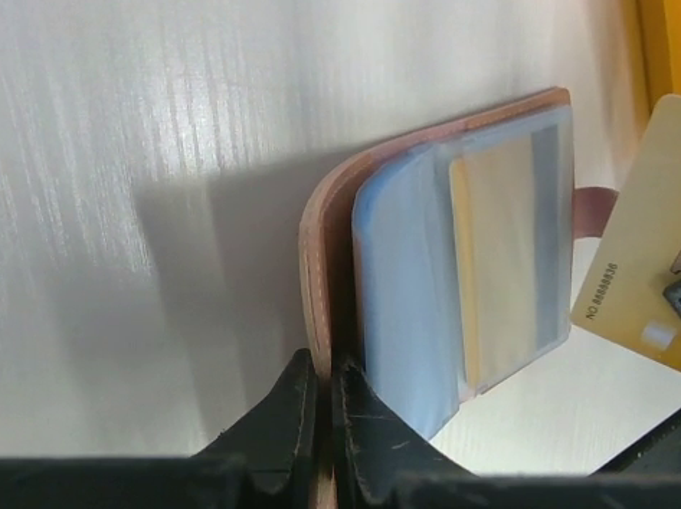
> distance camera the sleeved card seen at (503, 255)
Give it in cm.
19.3 centimetres.
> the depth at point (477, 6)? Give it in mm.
176 millimetres.
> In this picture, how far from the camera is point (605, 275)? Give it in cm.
18.7 centimetres.
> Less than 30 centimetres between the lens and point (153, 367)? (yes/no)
Yes.
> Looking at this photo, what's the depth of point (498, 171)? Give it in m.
0.184 metres.
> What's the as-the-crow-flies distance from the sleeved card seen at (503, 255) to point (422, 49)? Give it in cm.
7.3 centimetres.
